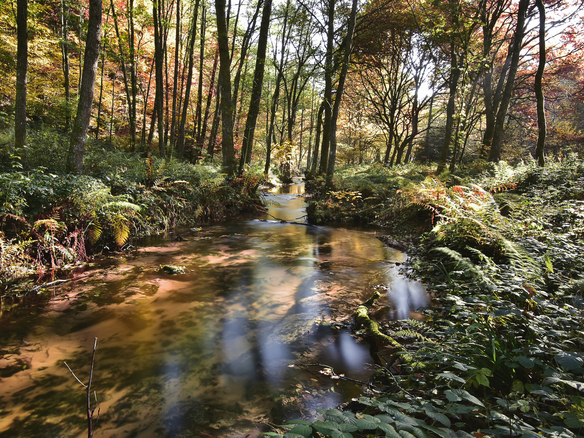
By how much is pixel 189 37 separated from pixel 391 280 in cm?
2002

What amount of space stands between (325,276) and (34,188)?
550cm

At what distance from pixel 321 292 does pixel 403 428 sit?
11.3 ft

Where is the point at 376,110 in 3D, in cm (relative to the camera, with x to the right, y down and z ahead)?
(699, -929, 2781)

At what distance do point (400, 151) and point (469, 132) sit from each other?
6.31 meters

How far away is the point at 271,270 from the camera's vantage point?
20.6 ft

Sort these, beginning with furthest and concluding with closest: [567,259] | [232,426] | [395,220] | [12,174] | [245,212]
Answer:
[245,212], [395,220], [12,174], [567,259], [232,426]

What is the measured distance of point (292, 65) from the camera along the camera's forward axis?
79.8 feet

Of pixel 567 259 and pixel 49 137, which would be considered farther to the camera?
pixel 49 137

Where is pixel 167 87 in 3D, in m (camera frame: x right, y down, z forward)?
(-7.93, -8.24, 19.00)

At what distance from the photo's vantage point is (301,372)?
3.25 meters

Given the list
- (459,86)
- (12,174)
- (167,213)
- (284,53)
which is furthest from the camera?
(284,53)

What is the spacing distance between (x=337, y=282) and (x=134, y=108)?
1625 cm

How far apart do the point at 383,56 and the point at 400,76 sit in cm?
285

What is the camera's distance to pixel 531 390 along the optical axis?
1.93 m

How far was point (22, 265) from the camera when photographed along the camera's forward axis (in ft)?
15.4

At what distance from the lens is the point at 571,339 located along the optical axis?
2.43 metres

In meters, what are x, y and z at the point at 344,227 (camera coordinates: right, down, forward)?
(1.71, 0.29, 10.94)

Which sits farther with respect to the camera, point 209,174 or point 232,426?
point 209,174

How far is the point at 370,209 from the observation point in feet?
38.8

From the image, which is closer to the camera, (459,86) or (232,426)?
(232,426)

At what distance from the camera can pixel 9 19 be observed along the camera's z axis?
12.4 m

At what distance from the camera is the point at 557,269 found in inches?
162
